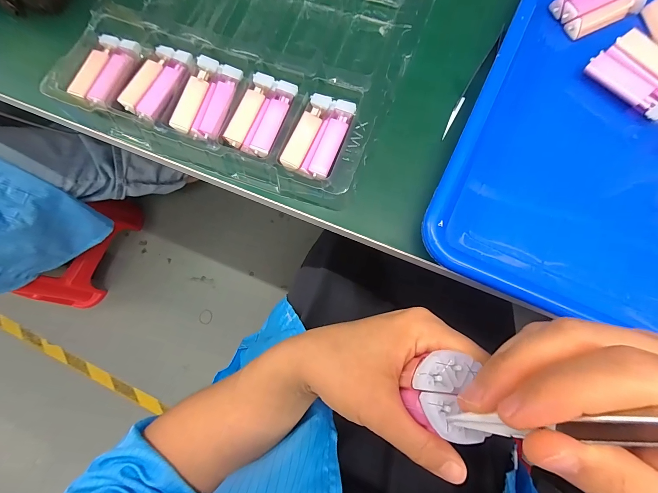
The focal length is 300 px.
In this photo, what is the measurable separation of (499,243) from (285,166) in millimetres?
176

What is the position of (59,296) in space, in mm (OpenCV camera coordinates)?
(-897, 168, 1006)

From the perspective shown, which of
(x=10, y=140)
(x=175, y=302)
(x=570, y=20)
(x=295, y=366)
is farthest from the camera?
(x=175, y=302)

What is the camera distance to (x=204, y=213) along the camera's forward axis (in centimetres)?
105.5

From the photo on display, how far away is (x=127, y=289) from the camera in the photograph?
1.040 m

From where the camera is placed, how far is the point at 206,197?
105.1cm

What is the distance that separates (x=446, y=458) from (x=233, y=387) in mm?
143

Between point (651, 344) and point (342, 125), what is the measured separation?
8.73 inches

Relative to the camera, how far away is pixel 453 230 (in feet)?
0.763

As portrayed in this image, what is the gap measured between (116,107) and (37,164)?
57.2 cm

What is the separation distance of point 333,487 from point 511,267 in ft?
0.648

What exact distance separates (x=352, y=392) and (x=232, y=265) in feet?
3.123

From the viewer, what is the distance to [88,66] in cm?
27.4

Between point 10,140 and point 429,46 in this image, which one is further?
point 10,140

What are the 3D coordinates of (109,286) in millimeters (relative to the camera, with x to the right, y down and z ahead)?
(-773, 141, 1066)

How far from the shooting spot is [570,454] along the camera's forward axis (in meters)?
0.096

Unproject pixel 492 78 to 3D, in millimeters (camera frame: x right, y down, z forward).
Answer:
(126, -130, 233)

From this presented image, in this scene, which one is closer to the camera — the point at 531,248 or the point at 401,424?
the point at 401,424

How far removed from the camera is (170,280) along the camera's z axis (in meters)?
1.030

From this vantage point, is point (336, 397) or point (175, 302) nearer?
point (336, 397)

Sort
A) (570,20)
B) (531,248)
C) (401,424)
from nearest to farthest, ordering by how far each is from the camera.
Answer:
1. (401,424)
2. (531,248)
3. (570,20)

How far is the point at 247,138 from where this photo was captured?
0.820 feet

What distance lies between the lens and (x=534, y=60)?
0.851ft
